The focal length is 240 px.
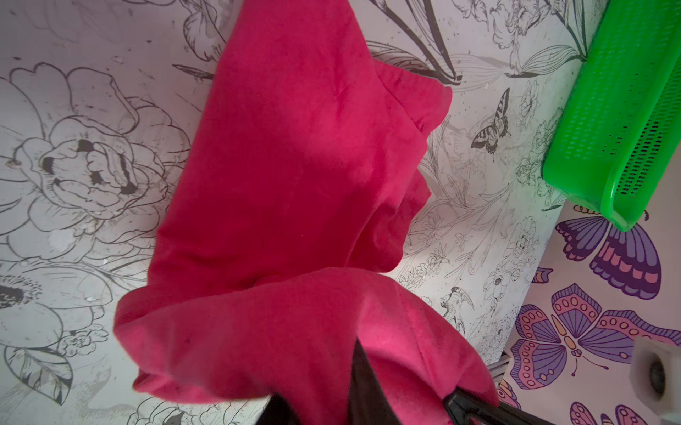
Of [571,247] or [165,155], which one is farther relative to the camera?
[571,247]

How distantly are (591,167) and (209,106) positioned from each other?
493 mm

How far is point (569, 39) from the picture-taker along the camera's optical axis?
0.345 m

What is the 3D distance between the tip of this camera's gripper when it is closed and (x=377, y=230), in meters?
0.145

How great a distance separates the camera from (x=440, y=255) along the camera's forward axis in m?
0.329

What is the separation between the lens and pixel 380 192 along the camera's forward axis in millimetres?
212

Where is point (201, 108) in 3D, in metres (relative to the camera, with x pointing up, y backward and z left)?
(0.060, -0.154, 0.083)

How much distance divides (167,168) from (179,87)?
1.87 inches

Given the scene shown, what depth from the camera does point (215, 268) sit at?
0.167 m

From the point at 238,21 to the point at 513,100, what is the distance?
34.6 cm

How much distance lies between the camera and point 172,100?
0.478ft

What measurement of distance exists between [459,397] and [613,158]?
39.1 centimetres

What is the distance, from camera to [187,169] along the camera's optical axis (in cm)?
15.3

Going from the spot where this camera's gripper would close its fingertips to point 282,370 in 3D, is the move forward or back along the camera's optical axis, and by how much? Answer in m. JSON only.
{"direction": "back", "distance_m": 0.028}

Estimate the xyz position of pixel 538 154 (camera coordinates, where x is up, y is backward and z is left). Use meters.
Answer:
(0.082, -0.392, -0.343)

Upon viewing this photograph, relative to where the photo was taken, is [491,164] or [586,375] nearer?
[491,164]

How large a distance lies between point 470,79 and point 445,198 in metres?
0.129

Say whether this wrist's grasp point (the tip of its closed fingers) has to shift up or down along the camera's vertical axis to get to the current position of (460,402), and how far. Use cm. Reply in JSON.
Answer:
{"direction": "down", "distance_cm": 6.5}

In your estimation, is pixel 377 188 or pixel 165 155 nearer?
pixel 165 155

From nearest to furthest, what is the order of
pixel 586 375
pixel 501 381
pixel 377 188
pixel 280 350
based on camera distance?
pixel 280 350 → pixel 377 188 → pixel 586 375 → pixel 501 381

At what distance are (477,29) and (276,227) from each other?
28.4 cm

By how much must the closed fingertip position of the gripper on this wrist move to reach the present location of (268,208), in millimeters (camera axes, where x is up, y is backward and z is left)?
(50, -81, 46)

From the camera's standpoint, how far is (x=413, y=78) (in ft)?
0.681

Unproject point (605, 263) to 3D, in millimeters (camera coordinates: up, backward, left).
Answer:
(-105, -480, -555)

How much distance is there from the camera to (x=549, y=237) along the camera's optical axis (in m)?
0.557

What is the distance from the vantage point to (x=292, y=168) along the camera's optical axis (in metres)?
0.177

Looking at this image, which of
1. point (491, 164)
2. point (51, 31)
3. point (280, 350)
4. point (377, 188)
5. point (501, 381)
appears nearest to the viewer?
point (280, 350)
